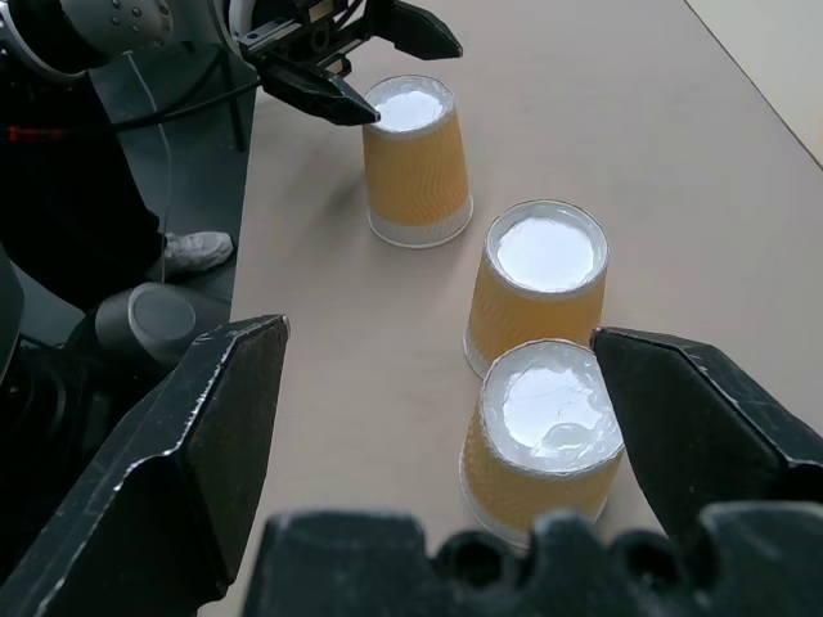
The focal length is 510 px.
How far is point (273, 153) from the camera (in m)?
0.393
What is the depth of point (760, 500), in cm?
6.1
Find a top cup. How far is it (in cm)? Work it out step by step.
Pixel: (542, 275)
Opposite edges: (477, 280), (601, 306)
Size in pixels = √((601 - 477)² + (306 - 280)²) = 127 px
Actual size ≈ 5.4 cm
Depth = focal length · actual size / size in pixels = 510 · 5.4 / 127 = 21.7 cm
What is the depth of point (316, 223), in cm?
34.7
